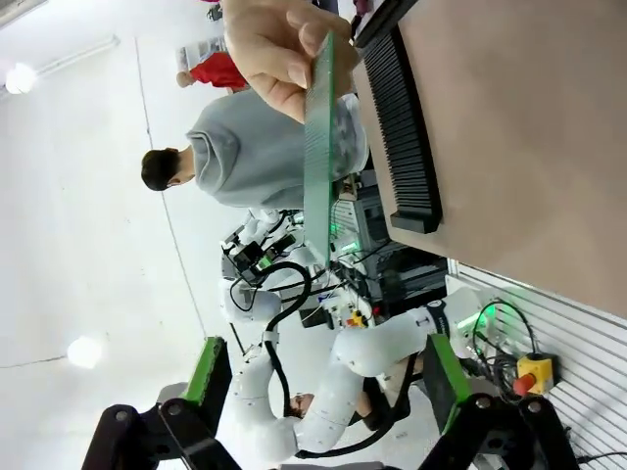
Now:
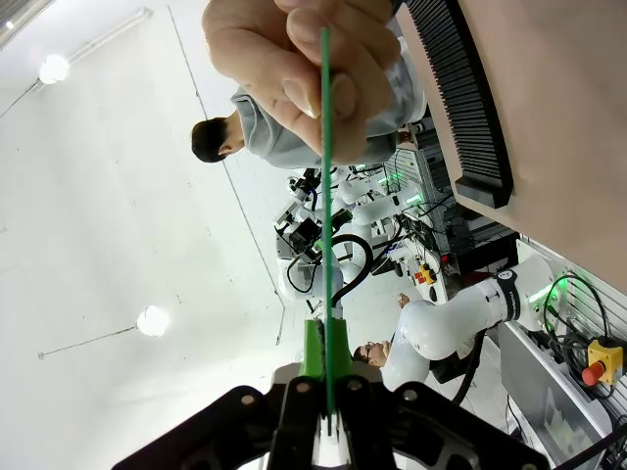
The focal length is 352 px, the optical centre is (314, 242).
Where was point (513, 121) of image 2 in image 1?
[445, 156]
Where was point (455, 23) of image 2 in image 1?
[402, 71]
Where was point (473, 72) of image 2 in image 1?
[413, 115]
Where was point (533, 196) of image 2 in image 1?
[460, 220]
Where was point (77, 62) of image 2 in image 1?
[41, 78]
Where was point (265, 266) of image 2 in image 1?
[197, 311]
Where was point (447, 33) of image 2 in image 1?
[394, 82]
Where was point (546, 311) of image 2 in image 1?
[475, 337]
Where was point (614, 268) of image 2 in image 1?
[533, 271]
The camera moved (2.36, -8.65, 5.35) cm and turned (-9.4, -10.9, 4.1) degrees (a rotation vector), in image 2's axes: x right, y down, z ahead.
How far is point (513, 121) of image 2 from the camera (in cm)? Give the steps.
In image 1: (445, 156)
Lens distortion: too large to triangulate
Estimated depth ≈ 47.9 cm
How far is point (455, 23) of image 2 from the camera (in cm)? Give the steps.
In image 1: (402, 71)
Lens distortion: too large to triangulate
Estimated depth ≈ 47.9 cm
